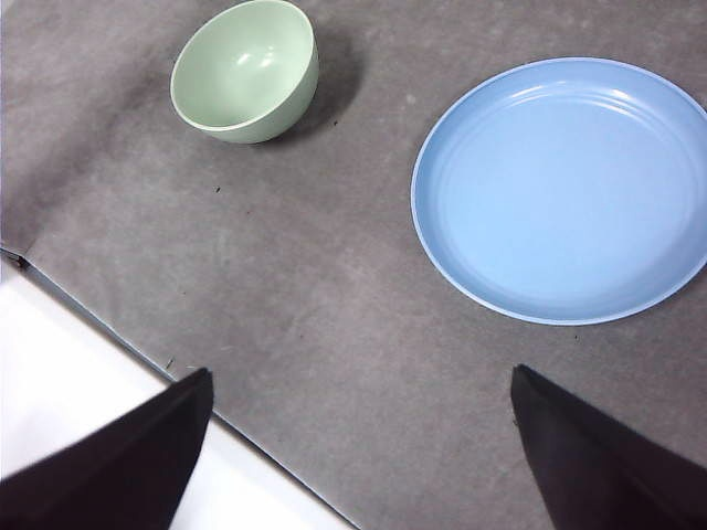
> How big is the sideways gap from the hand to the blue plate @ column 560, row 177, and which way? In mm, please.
Around 143 mm right.
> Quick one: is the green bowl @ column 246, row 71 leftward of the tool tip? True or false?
true
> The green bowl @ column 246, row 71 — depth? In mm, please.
Approximately 485 mm.
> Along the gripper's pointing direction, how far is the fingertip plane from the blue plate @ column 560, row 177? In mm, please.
About 254 mm.
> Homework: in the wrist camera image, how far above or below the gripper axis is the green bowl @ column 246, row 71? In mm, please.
Estimate: 71 mm up.
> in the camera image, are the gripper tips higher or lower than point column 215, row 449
The gripper tips are higher in the camera image.
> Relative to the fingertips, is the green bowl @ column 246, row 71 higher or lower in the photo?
The green bowl @ column 246, row 71 is higher in the photo.
